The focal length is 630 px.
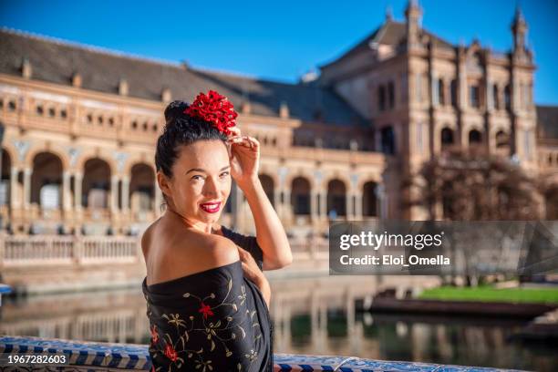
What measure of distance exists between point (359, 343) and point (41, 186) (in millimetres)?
30283

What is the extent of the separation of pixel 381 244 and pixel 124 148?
36.5 metres

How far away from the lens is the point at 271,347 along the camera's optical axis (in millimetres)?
2980

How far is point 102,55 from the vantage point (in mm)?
47938

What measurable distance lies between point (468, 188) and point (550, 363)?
71.1ft

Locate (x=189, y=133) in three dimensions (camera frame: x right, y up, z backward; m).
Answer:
(-0.40, 0.23, -2.79)

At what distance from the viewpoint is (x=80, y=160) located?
37.4 metres

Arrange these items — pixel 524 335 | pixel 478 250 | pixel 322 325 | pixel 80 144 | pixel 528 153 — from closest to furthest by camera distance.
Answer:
pixel 524 335
pixel 322 325
pixel 478 250
pixel 80 144
pixel 528 153

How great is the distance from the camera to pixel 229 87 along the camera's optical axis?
54219 mm

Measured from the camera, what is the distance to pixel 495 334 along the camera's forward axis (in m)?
15.1

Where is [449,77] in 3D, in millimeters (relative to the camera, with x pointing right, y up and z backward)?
(15541, 9822, -56875)

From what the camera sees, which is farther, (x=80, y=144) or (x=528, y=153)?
(x=528, y=153)

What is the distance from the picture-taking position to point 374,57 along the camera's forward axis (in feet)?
195

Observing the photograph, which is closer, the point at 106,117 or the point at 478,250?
the point at 478,250

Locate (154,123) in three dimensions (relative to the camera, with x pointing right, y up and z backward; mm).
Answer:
(-9101, 4567, -45750)

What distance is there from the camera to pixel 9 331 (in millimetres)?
14297

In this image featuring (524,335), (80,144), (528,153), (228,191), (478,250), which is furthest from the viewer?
(528,153)

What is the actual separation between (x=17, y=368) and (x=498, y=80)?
197 ft

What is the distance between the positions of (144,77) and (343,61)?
23224mm

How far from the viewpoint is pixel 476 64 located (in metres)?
58.4

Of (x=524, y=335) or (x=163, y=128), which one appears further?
(x=524, y=335)

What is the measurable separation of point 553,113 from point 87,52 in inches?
2033

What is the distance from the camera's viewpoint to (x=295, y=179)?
51094mm
